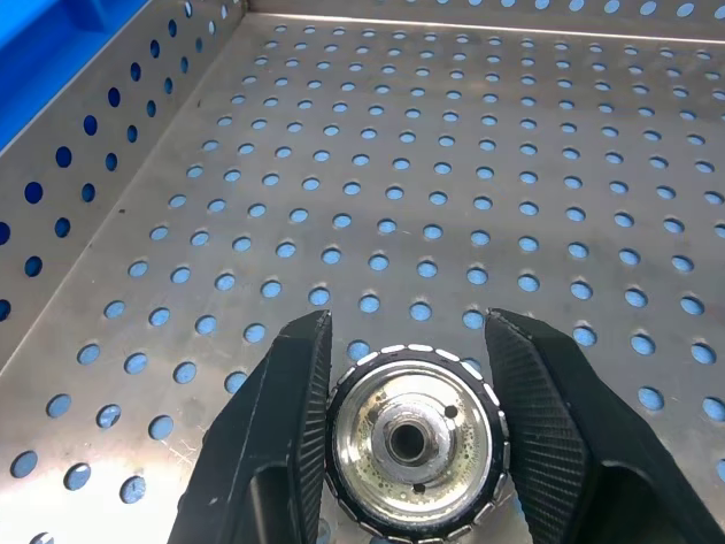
Please tell me the depth of the metal roller at <413, 441> as seen from the camera.
=> 3.4 in.
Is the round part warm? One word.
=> Unknown
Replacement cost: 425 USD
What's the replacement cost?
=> 425 USD
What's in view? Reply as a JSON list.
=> ["perforated metal tray", "round metal part with a black rim", "black gripper fingers", "blue plastic object"]
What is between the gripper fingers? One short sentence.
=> A round metal part with a black rim is between the gripper fingers.
How far apart are the metal roller at <413, 441> and point <193, 124> in real space, point to point?
=> 7.2 in.
